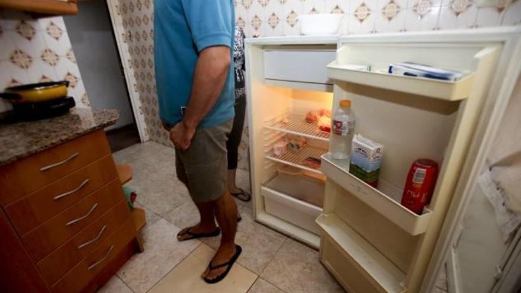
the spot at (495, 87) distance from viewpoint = 681 millimeters.
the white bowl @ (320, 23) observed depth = 1235 millimeters.
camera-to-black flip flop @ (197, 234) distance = 1580 millimeters.
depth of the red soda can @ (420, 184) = 816 millimeters.
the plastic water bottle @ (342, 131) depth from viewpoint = 1037 millimeters.
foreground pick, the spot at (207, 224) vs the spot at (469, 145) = The spot at (469, 145).
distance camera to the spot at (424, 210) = 834 millimeters.
